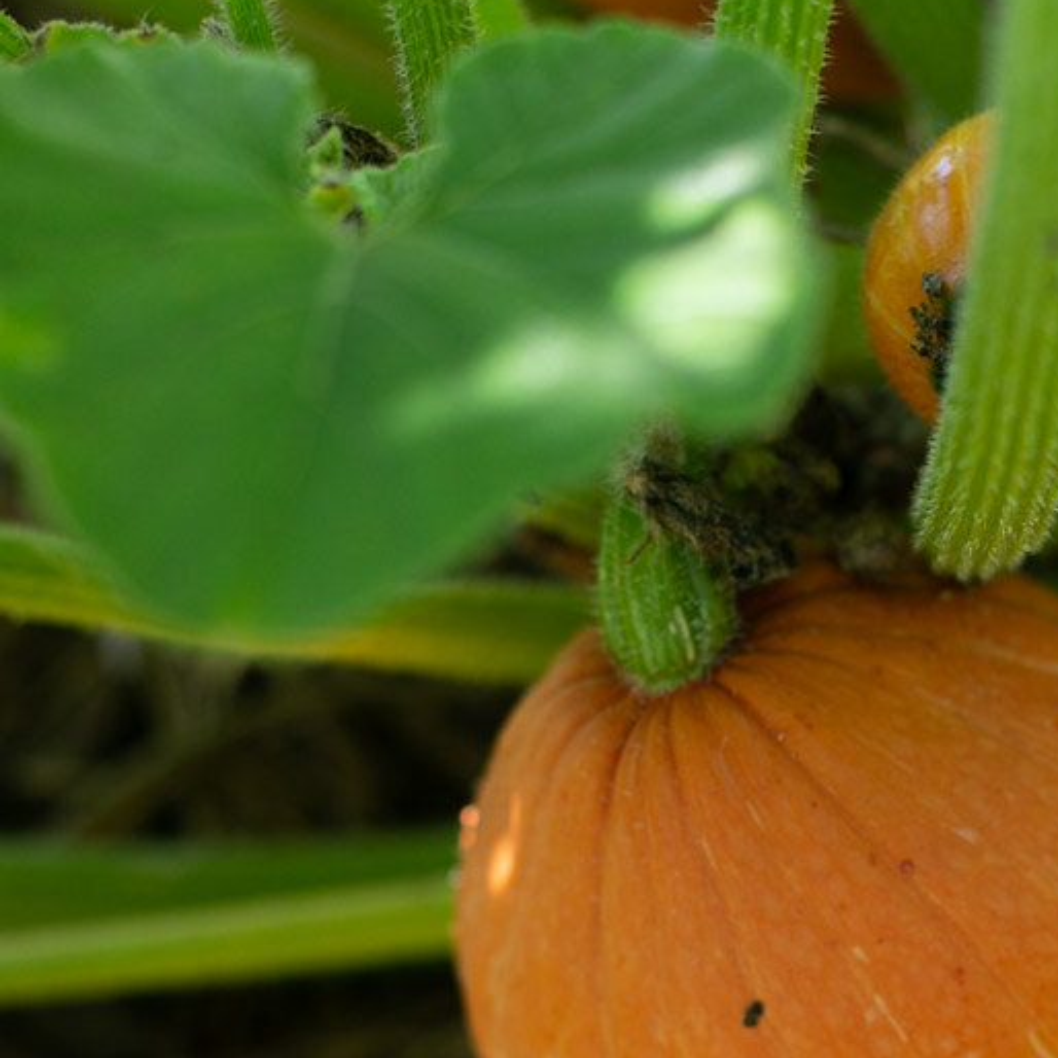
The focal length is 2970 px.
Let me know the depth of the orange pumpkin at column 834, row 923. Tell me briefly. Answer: The orange pumpkin at column 834, row 923 appears at a camera distance of 67.1 centimetres.
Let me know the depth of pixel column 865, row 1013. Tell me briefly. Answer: Pixel column 865, row 1013 appears at a camera distance of 67.1 centimetres.
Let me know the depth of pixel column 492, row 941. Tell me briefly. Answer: Pixel column 492, row 941 appears at a camera distance of 71.4 centimetres.
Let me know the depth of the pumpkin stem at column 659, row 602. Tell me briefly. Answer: The pumpkin stem at column 659, row 602 appears at a camera distance of 69.3 centimetres.
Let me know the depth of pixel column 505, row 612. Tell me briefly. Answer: Pixel column 505, row 612 appears at a camera distance of 82.2 centimetres.
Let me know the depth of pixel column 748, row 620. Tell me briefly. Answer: Pixel column 748, row 620 appears at a camera distance of 72.3 centimetres.
